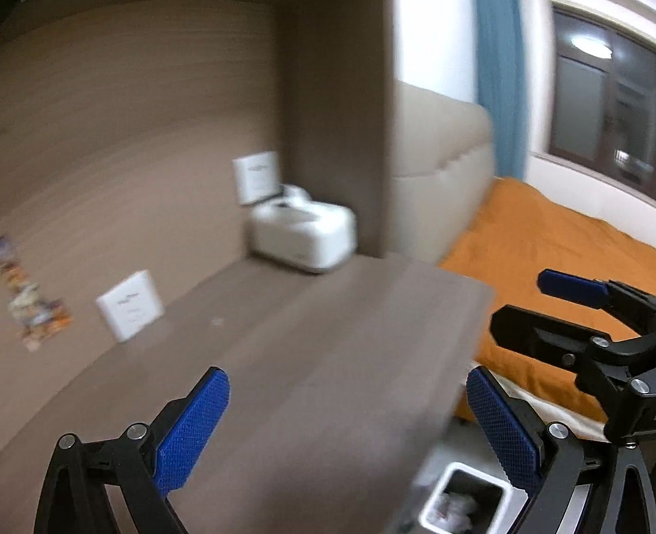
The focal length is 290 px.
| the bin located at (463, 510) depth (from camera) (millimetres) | 603 |
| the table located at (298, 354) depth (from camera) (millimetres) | 346 |
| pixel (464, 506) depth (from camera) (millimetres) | 612 |
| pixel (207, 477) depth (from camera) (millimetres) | 208 |
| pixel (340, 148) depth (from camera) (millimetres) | 466 |
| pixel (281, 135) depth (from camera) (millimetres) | 525 |
